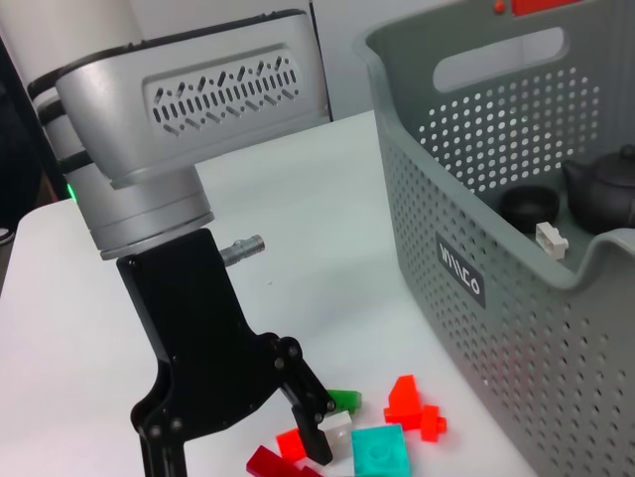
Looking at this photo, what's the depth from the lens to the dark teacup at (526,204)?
515 millimeters.

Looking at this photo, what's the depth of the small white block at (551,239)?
476 millimeters.

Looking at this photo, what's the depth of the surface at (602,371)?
235 millimeters.

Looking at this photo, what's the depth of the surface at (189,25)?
799 millimeters.

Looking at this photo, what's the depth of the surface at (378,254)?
531 millimeters.

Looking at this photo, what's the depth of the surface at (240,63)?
249 millimeters.

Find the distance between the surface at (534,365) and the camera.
289 millimeters.

